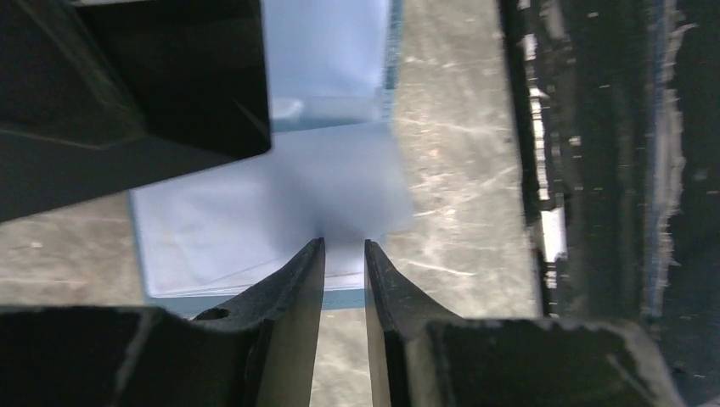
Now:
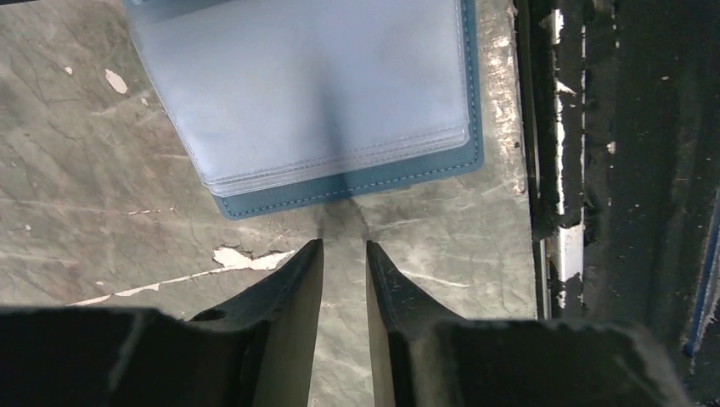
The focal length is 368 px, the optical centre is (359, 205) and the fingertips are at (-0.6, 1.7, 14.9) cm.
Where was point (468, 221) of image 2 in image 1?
[472, 211]
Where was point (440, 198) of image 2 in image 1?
[449, 191]
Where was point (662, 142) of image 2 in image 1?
[607, 136]
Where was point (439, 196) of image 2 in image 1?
[449, 188]
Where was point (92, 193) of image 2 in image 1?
[118, 202]
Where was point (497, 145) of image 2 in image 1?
[491, 141]
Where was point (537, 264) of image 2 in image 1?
[528, 249]
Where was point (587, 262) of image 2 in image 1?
[568, 242]
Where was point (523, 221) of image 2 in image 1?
[516, 208]
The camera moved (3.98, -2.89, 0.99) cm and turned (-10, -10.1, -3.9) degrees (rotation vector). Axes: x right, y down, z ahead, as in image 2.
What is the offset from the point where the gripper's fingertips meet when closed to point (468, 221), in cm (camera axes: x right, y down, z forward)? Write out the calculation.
Match in image 1: (472, 211)
Lens distortion: small
Without the rotation = (472, 211) rotated by (10, 10.1, 3.9) degrees = (551, 155)
Parallax in x = 551 − 468 = 83 px
Pixels from centre = 551 − 359 = 192 px
Depth = (focal length × move right − pixels from centre × move ahead) / parallax = (368 × 3.98 − 192 × 0.99) / 83 = (1464.64 − 190.08) / 83 = 1274.56 / 83 = 15.4 cm
Right of the camera = (x − centre x) × depth / focal length = (468 − 359) × 15.4 / 368 = 4.6 cm
Down from the camera = (y − centre y) × depth / focal length = (221 − 205) × 15.4 / 368 = 0.7 cm
From the fingertips = (right, down, depth) − fingertips = (4.6, 0.7, 15.4) − (-0.6, 1.7, 14.9) = (5.2, -1.0, 0.5) cm
If I closed now, would that point be between the fingertips? no
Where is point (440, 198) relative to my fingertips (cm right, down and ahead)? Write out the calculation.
Match in image 1: (449, 191)
Lens distortion: small
Without the rotation = (449, 191) rotated by (10, 10.1, 3.9) degrees = (528, 132)
Parallax in x = 528 − 440 = 88 px
Pixels from centre = 528 − 359 = 169 px
Depth = (focal length × move right − pixels from centre × move ahead) / parallax = (368 × 3.98 − 169 × 0.99) / 88 = (1464.64 − 167.31) / 88 = 1297.33 / 88 = 14.7 cm
Right of the camera = (x − centre x) × depth / focal length = (440 − 359) × 14.7 / 368 = 3.2 cm
Down from the camera = (y − centre y) × depth / focal length = (198 − 205) × 14.7 / 368 = -0.3 cm
From the fingertips = (right, down, depth) − fingertips = (3.2, -0.3, 14.7) − (-0.6, 1.7, 14.9) = (3.8, -2.0, -0.2) cm
If I closed now, would that point be between the fingertips? maybe
